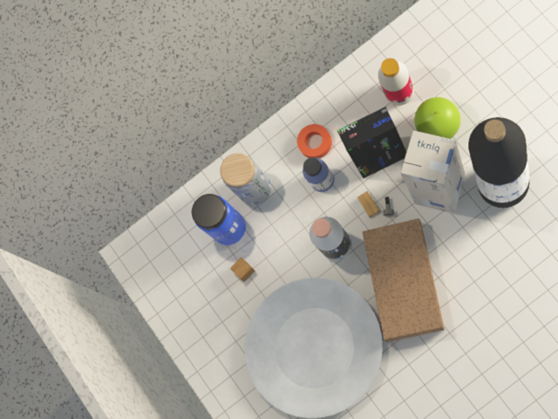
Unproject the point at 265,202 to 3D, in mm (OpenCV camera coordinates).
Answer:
(-24, -13, 2106)

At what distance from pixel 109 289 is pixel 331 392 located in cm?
94.7

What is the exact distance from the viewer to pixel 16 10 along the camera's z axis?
3.028m

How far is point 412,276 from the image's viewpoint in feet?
6.494

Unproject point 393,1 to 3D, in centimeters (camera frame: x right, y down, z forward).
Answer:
(27.3, -49.6, 280.0)

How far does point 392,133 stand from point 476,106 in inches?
8.54

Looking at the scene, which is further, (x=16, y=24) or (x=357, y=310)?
(x=16, y=24)

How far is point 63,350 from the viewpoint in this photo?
1853 millimetres

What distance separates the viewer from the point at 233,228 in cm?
203.0

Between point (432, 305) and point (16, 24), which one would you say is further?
point (16, 24)

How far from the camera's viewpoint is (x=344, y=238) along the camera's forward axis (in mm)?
1985

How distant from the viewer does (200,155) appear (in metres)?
2.818

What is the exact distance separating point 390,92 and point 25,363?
1.240 m

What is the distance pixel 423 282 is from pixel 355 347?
162 mm

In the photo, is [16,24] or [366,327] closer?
[366,327]

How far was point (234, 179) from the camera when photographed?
199.0 centimetres

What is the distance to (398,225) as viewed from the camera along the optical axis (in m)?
2.005

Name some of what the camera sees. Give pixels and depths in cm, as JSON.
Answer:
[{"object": "block", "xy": [368, 204], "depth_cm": 205.0}]
